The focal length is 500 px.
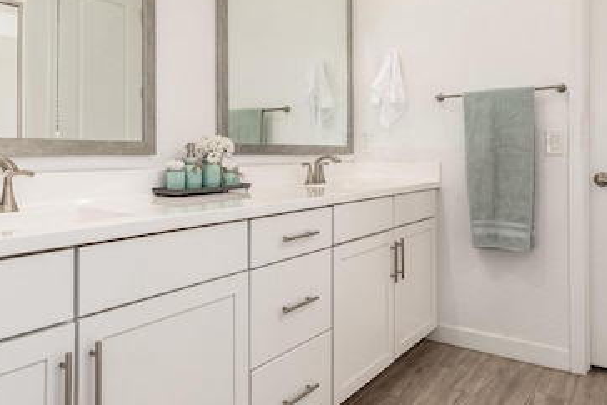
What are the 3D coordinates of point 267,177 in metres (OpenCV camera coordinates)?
(-0.16, -0.12, 2.23)

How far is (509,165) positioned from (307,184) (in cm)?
94

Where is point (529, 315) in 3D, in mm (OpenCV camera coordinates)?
(1064, 522, 2402)

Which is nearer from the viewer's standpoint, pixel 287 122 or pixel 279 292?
pixel 279 292

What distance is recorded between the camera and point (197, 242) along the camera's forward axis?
1.26 metres

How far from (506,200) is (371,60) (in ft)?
3.48

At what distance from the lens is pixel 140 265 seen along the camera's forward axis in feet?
3.73

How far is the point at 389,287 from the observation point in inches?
83.7

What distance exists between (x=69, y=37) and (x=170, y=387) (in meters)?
1.06

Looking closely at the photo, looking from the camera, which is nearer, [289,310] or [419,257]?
[289,310]

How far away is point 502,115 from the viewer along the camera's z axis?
7.49 feet

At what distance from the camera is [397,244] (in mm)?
2172

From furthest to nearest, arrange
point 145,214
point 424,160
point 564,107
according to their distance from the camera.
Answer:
point 424,160 → point 564,107 → point 145,214

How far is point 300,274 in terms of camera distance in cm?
162

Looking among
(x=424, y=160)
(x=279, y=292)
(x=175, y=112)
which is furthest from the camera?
(x=424, y=160)

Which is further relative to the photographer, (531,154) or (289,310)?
(531,154)

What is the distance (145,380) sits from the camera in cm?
117

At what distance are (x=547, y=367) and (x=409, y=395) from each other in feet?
2.40

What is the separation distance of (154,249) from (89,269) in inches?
6.3

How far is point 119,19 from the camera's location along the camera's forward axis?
62.8 inches

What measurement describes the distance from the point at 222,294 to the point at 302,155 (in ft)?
3.97

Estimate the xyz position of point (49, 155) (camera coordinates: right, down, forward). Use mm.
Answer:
(-745, -142, 1458)

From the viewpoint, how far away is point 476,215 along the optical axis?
2394mm
